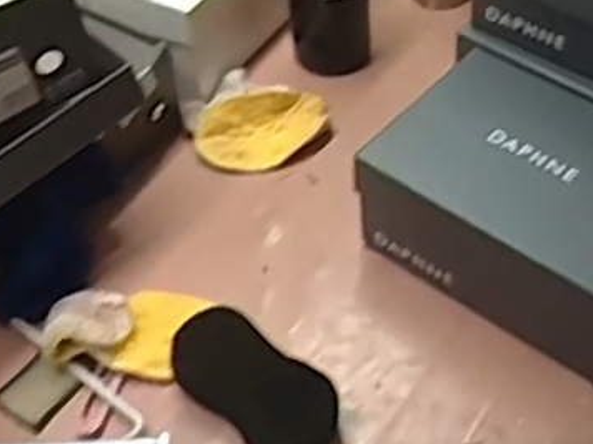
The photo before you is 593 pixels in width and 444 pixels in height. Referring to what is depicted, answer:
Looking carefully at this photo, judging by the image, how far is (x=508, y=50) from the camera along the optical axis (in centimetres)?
74.4

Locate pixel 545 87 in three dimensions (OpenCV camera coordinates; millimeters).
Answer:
(196, -106, 718)

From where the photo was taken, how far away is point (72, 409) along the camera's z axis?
0.681 meters

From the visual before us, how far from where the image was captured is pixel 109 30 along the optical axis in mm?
821

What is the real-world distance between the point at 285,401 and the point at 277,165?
0.239m

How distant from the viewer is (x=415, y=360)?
2.266 ft

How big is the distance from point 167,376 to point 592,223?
31.4 cm

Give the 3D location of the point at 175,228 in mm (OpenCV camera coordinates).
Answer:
(-100, 4, 793)

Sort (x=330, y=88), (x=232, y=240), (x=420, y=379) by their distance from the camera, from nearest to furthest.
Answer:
1. (x=420, y=379)
2. (x=232, y=240)
3. (x=330, y=88)

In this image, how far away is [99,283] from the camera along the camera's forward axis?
0.760 m

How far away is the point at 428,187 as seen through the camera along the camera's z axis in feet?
2.161

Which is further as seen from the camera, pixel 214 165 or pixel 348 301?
pixel 214 165

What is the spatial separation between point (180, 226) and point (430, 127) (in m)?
0.234

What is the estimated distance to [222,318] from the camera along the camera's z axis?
0.673 metres

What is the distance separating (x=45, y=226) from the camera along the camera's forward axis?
2.315 ft

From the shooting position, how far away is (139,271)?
0.770m

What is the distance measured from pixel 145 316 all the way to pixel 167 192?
0.469 feet

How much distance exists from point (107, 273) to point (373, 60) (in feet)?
1.107

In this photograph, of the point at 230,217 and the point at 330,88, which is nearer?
the point at 230,217

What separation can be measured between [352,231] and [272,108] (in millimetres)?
148

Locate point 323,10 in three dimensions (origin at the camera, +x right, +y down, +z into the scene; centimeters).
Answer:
(2.5, -19.6, 84.8)

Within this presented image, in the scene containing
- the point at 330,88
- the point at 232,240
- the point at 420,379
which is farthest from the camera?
the point at 330,88

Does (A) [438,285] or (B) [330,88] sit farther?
(B) [330,88]
